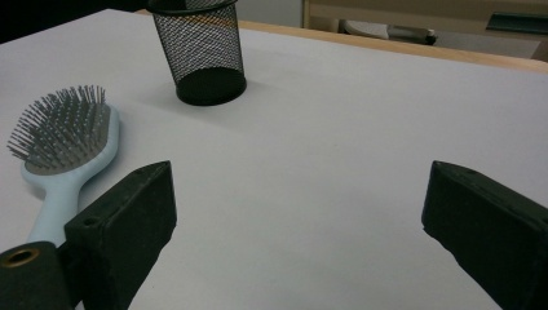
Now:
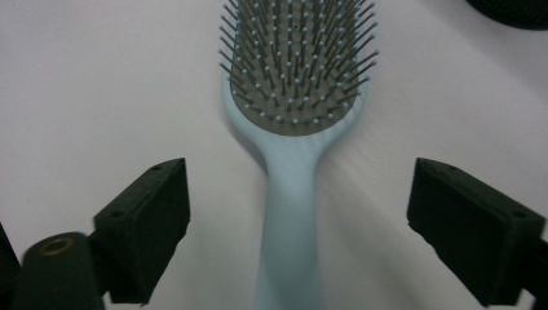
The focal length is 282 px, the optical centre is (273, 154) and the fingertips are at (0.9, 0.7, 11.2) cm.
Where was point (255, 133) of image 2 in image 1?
[38, 180]
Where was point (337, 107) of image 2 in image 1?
[91, 152]
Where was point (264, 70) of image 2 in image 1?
[41, 144]
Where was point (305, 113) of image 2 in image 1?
[70, 159]
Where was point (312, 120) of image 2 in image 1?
[74, 161]
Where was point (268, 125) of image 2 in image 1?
[46, 172]
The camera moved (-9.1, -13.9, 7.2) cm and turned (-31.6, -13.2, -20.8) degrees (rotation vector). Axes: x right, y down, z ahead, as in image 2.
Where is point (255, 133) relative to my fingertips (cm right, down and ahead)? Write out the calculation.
In image 1: (38, 180)
Lens distortion: small
Corrected for the turn = (38, 180) rotated by (31.6, 13.2, 20.8) degrees = (135, -55)
Shift in y = -55 - 133 = -188 px
Pixels from centre = -55 - 154 = -209 px
Depth = (focal length × move down - pixels from centre × move ahead) / shift = (282 × (-13.9) - (-209) × 7.2) / (-188) = (-3919.8 - (-1504.8)) / (-188) = -2415 / (-188) = 12.8 cm
Right of the camera = (x - centre x) × depth / focal length = (255 - 273) × 12.8 / 282 = -0.8 cm
Down from the camera = (y - centre y) × depth / focal length = (133 - 154) × 12.8 / 282 = -1.0 cm
From the fingertips = (right, down, depth) - fingertips = (-0.8, -1.0, 12.8) - (0.9, 0.7, 11.2) = (-1.7, -1.7, 1.6) cm
Between the fingers? no
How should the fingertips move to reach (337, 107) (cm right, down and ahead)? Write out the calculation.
In image 1: (91, 152)
Lens distortion: small
Corrected for the turn = (91, 152) rotated by (31.6, 13.2, 20.8) degrees = (186, -74)
Shift in y = -74 - 107 = -181 px
Pixels from centre = -74 - 154 = -228 px
Depth = (focal length × move down - pixels from centre × move ahead) / shift = (282 × (-13.9) - (-228) × 7.2) / (-181) = (-3919.8 - (-1641.6)) / (-181) = -2278.2 / (-181) = 12.6 cm
Right of the camera = (x - centre x) × depth / focal length = (337 - 273) × 12.6 / 282 = 2.9 cm
Down from the camera = (y - centre y) × depth / focal length = (107 - 154) × 12.6 / 282 = -2.1 cm
From the fingertips = (right, down, depth) - fingertips = (2.9, -2.1, 12.6) - (0.9, 0.7, 11.2) = (2.0, -2.8, 1.4) cm
Between the fingers? no
